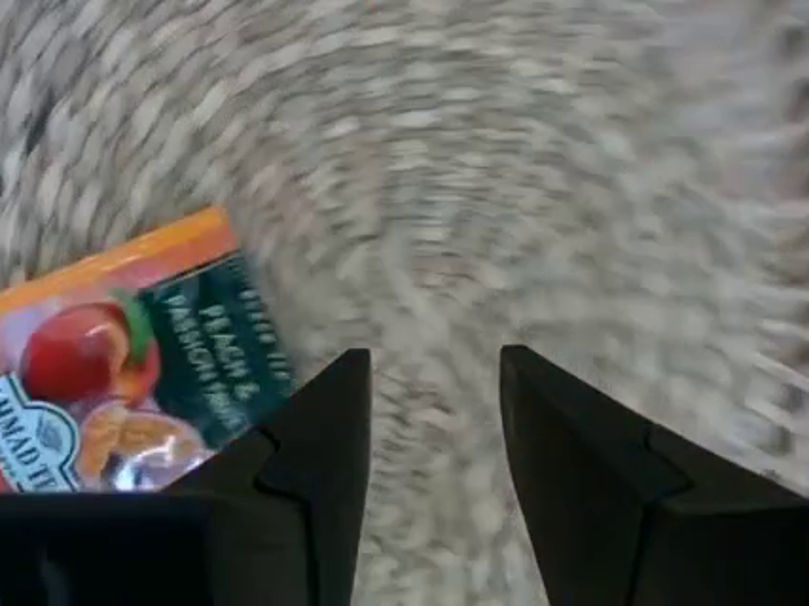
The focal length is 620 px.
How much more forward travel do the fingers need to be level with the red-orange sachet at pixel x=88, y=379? 1.9 cm
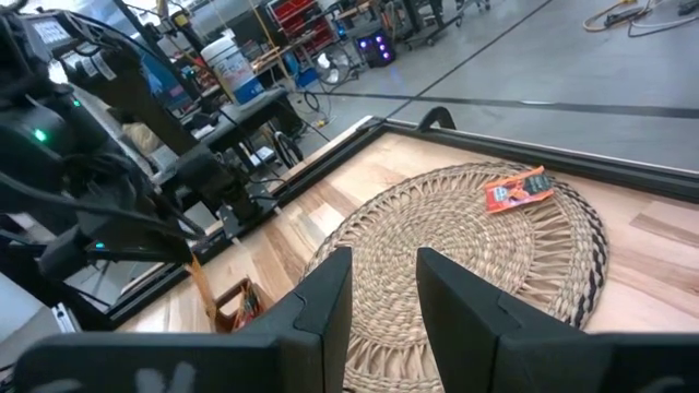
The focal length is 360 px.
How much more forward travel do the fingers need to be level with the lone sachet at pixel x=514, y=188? 32.8 cm
